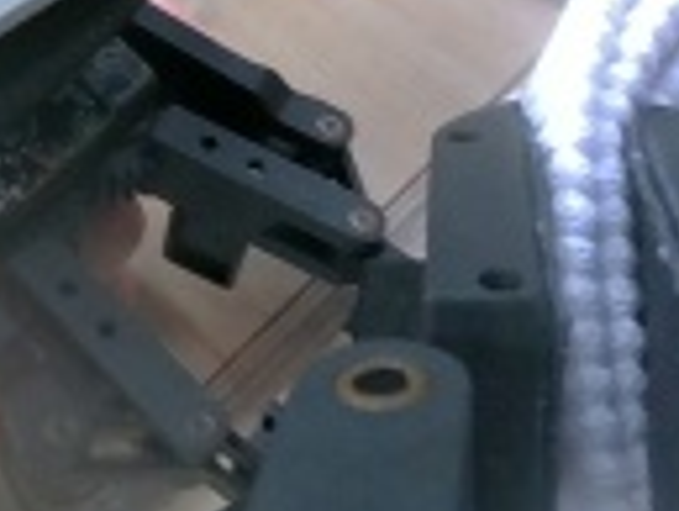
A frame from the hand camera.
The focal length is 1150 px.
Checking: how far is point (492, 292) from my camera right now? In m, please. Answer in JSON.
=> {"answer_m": 0.080}
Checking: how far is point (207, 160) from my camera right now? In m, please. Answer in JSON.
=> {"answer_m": 0.225}
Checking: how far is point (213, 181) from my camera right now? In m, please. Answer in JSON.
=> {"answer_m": 0.228}
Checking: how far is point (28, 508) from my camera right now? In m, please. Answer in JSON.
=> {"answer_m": 0.284}
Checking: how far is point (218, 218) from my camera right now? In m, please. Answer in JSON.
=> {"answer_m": 0.236}
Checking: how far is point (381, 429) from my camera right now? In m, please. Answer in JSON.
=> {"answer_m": 0.065}
